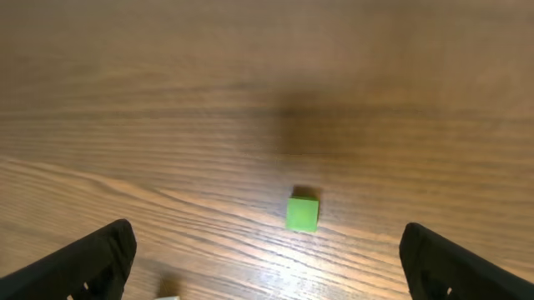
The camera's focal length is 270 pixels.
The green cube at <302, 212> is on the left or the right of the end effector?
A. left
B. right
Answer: B
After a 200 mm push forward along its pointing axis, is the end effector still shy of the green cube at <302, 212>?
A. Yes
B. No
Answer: B
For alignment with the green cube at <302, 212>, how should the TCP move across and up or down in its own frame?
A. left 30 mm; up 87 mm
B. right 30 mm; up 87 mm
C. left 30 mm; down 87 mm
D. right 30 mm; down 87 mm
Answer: D
